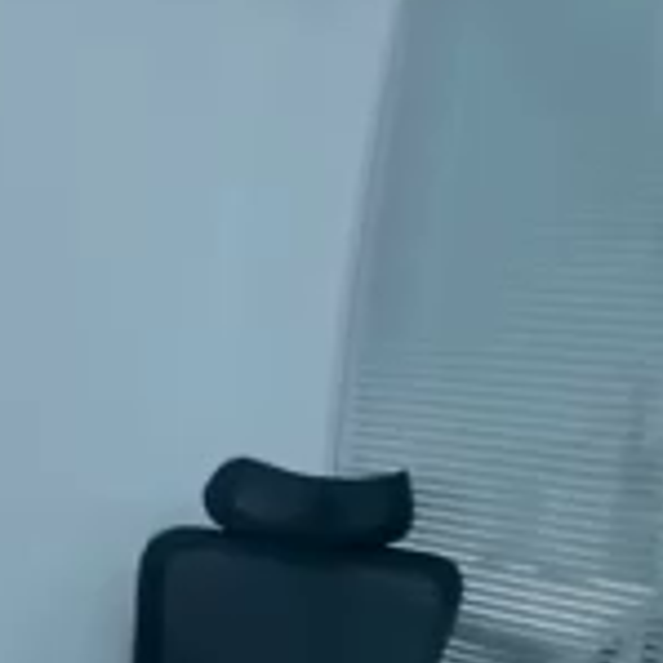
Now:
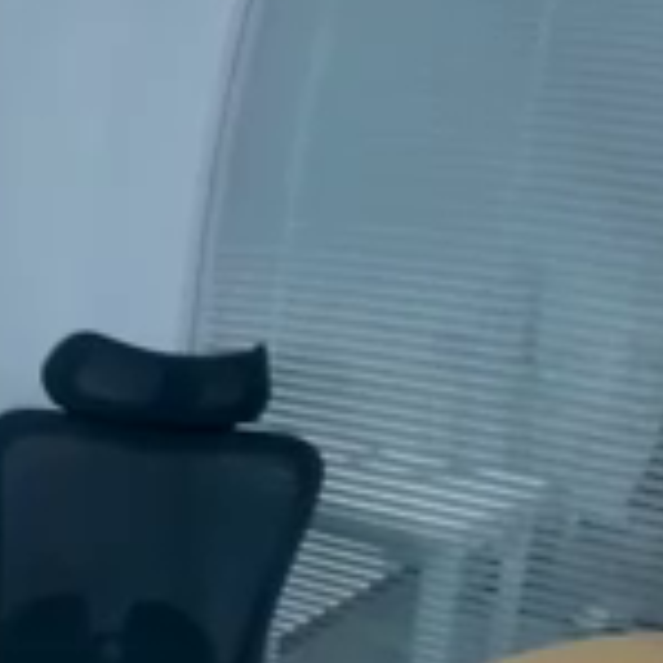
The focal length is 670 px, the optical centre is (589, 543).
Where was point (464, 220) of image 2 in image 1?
[577, 340]
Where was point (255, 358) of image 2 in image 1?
[400, 482]
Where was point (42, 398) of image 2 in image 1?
[202, 518]
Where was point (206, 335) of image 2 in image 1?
[349, 458]
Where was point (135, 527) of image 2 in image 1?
[287, 634]
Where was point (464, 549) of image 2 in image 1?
[587, 654]
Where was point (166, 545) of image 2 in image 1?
[317, 650]
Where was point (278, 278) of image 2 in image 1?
[412, 399]
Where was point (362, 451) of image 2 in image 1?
[489, 562]
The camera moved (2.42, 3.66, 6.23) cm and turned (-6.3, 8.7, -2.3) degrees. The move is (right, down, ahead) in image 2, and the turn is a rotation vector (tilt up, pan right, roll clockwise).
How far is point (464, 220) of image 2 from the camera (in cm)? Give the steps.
Match in image 1: (577, 340)
Lens distortion: too large to triangulate
Depth by eye ≈ 89.9 cm
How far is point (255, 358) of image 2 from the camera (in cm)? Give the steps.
Match in image 1: (400, 482)
Lens distortion: too large to triangulate
Depth by eye ≈ 89.6 cm
